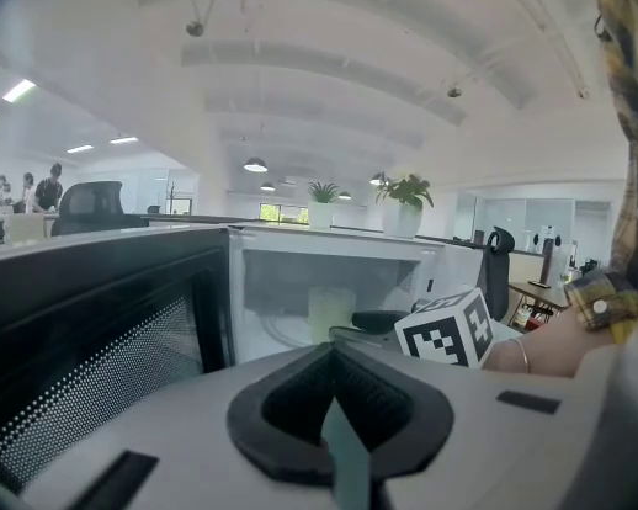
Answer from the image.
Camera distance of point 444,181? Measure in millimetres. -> 3343 mm.
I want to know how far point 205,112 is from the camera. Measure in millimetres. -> 3030 mm.
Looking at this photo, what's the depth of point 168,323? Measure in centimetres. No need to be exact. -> 13 cm.
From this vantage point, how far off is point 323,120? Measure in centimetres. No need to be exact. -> 328 cm.
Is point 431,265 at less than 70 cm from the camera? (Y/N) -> Y.
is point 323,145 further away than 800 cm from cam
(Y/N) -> N.
